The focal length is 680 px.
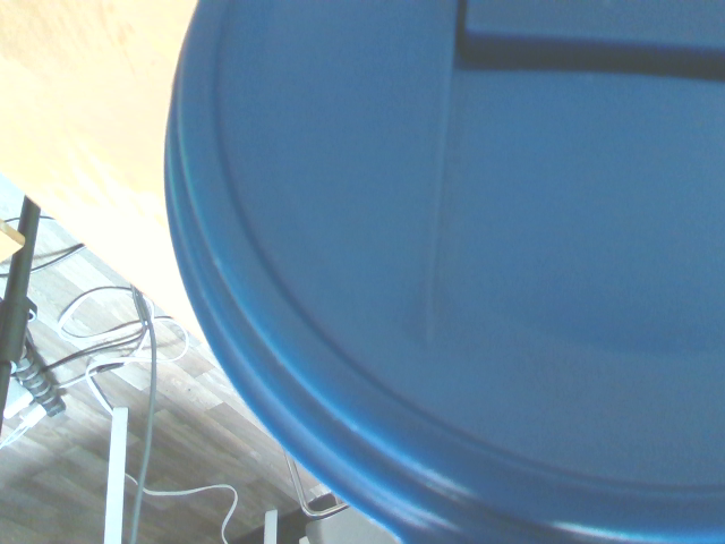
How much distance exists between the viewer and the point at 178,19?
1.012 feet

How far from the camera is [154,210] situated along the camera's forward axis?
0.37 meters
